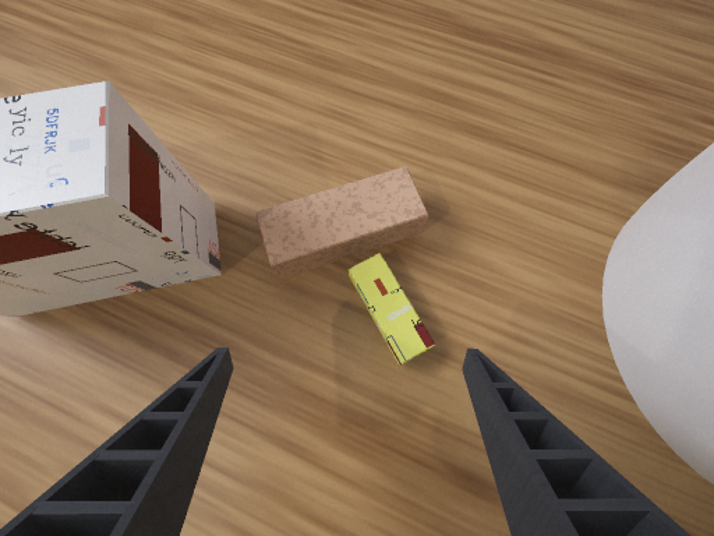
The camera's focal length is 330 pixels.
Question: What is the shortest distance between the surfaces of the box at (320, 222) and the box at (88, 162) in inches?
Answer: Roughly 1.3 inches

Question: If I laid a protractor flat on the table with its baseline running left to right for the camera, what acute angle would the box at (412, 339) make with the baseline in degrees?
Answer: Roughly 61 deg

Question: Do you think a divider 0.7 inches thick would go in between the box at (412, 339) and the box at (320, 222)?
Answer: No

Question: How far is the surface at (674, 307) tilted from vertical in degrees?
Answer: Roughly 7 deg

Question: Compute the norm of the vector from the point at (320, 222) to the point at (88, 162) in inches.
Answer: Roughly 4.0 inches

